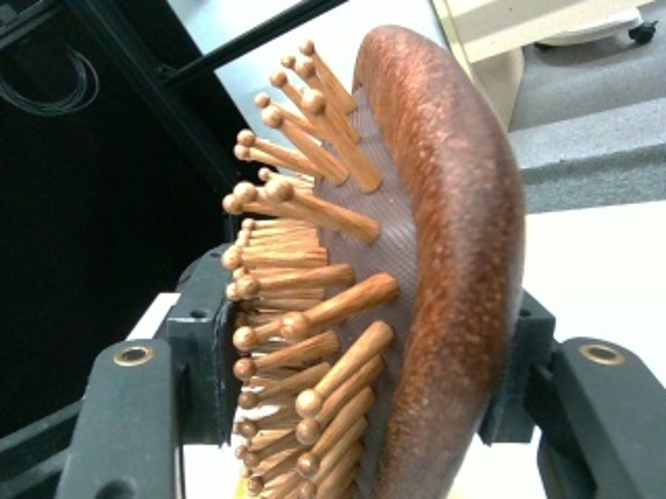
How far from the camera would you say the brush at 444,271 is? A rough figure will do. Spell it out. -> six centimetres
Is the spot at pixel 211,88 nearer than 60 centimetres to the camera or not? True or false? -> false
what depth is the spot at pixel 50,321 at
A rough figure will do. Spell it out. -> one hundred seventeen centimetres
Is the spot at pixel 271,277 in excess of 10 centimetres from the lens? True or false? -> false
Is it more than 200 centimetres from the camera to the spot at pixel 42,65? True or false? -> false
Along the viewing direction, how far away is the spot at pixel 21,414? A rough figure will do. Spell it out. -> one hundred eleven centimetres
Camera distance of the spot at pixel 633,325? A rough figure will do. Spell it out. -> twenty-four centimetres
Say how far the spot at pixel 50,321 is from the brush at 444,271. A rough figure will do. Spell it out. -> one hundred thirty-seven centimetres
